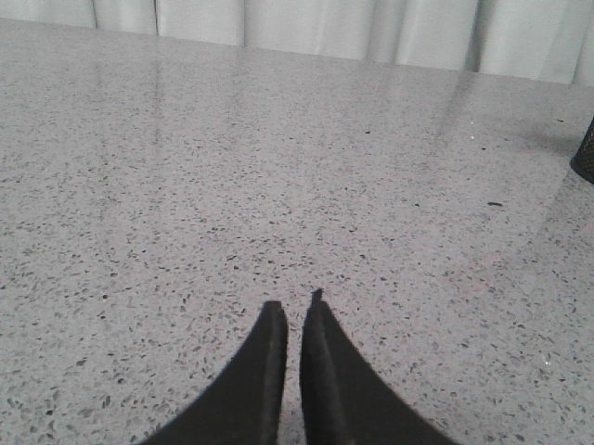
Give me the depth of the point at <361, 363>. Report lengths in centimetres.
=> About 8.4 cm
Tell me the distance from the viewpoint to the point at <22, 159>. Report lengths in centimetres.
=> About 28.0 cm
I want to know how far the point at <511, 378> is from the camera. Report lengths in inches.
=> About 7.2 in
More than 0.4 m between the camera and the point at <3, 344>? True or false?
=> False
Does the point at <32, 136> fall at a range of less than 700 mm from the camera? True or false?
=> True
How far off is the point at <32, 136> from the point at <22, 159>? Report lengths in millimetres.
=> About 34 mm
